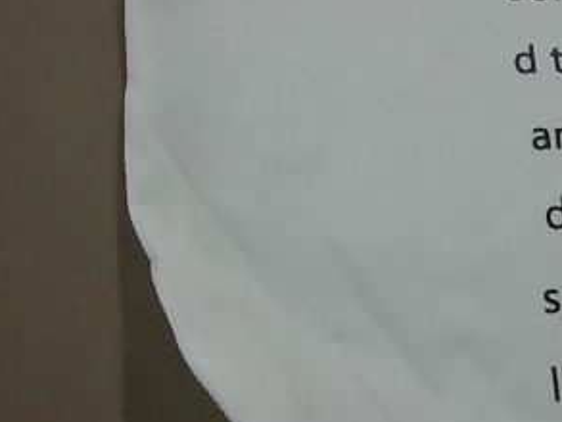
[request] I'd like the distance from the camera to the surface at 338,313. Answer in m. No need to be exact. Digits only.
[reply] 0.23
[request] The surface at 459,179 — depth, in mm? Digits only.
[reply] 238
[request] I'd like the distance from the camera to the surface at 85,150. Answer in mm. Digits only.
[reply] 235
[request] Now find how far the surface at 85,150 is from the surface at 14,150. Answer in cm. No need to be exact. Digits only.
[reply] 2
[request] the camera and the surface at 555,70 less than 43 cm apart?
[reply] Yes
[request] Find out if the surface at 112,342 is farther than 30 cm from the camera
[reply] No
